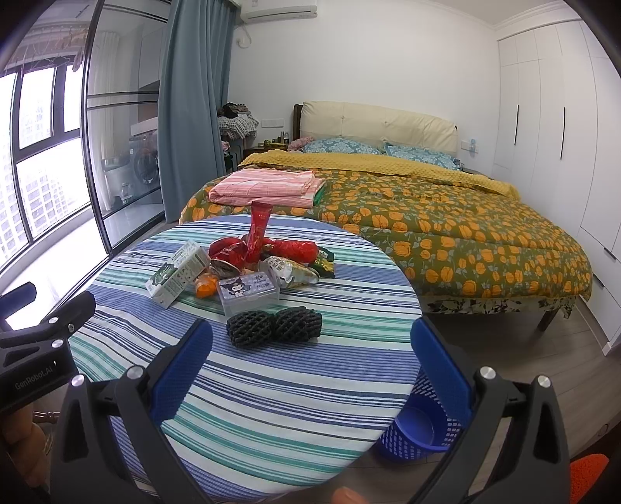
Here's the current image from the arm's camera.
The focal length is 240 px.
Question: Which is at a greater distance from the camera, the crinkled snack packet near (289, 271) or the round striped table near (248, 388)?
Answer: crinkled snack packet

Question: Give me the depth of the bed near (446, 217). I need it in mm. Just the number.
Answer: 690

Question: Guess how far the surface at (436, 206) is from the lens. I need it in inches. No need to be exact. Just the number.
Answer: 31

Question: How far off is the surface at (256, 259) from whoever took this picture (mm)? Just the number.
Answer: 416

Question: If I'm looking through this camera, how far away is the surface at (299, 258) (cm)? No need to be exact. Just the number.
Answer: 42

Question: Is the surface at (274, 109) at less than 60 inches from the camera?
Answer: Nope

